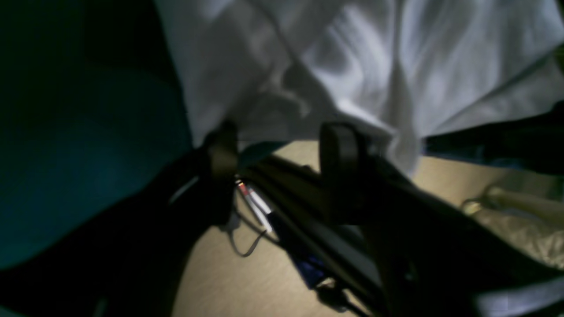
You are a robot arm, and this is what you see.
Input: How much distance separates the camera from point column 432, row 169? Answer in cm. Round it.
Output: Its depth is about 121 centimeters.
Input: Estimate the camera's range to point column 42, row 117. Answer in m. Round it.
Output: 0.10 meters or so.
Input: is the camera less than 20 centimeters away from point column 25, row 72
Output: Yes.
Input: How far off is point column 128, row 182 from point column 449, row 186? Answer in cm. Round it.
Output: It's about 151 centimeters.
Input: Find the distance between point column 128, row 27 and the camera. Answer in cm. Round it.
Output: It's 10 centimeters away.
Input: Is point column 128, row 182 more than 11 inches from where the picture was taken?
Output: No.
